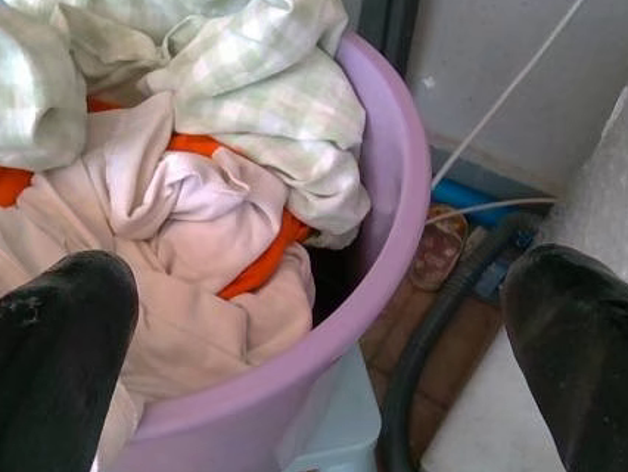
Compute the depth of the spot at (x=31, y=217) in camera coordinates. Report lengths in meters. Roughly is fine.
0.32 meters.
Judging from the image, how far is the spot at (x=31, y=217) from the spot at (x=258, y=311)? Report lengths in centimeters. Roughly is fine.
13 centimeters.
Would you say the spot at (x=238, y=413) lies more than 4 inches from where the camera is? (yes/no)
Yes.
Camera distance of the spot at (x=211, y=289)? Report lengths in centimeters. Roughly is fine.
32 centimeters.
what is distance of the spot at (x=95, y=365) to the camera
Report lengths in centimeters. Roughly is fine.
8 centimeters.
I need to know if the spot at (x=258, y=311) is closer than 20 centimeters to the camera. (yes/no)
No.
